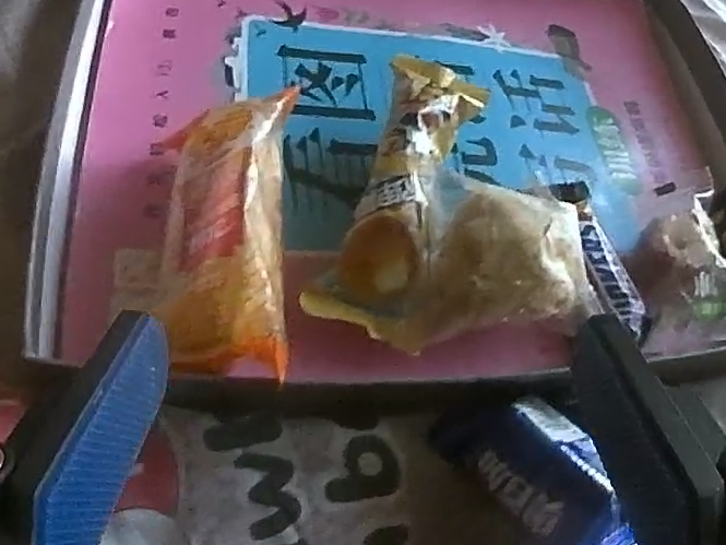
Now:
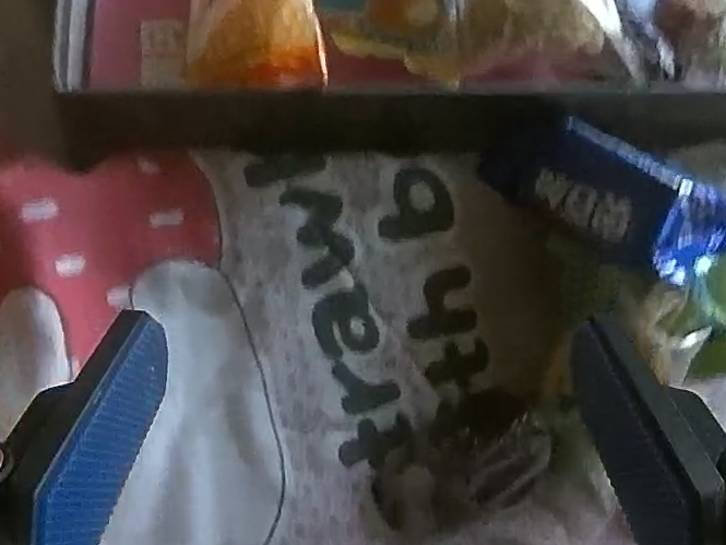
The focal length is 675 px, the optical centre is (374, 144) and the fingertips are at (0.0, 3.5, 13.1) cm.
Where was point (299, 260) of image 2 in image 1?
[249, 515]
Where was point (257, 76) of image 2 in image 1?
[217, 366]
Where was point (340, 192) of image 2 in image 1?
[292, 458]
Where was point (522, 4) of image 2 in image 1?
[492, 283]
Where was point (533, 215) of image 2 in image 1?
[474, 486]
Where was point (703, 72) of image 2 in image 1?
[672, 328]
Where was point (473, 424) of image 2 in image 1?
out of view
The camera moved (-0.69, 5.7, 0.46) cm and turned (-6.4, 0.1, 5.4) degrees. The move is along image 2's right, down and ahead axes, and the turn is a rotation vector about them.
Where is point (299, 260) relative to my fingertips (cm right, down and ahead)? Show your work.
Match in image 1: (249, 515)
Lens distortion: too large to triangulate
Depth by eye ≈ 17.0 cm
Right of the camera = (x - centre x) × depth / focal length = (299 - 374) × 17.0 / 675 = -1.9 cm
Down from the camera = (y - centre y) × depth / focal length = (260 - 144) × 17.0 / 675 = 2.9 cm
From the fingertips = (right, down, depth) - fingertips = (-1.9, 2.9, 17.0) - (0.0, 3.5, 13.1) = (-1.9, -0.6, 3.9) cm
Would the fingertips close on that exact spot? no
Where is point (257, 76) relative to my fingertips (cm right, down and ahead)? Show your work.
Match in image 1: (217, 366)
Lens distortion: noticeable, but triangulation still works here
Corrected for the turn = (217, 366) rotated by (6.4, -0.1, -5.4) degrees = (238, 298)
Parallax in y = 298 - 76 = 222 px
Pixels from centre = 298 - 144 = 154 px
Depth = (focal length × move down - pixels from centre × move ahead) / parallax = (675 × 5.7 - 154 × 0.46) / 222 = (3847.5 - 70.84) / 222 = 3776.66 / 222 = 17.0 cm
Right of the camera = (x - centre x) × depth / focal length = (257 - 374) × 17.0 / 675 = -2.9 cm
Down from the camera = (y - centre y) × depth / focal length = (76 - 144) × 17.0 / 675 = -1.7 cm
From the fingertips = (right, down, depth) - fingertips = (-2.9, -1.7, 17.0) - (0.0, 3.5, 13.1) = (-2.9, -5.2, 3.9) cm
Would the fingertips close on that exact spot? no
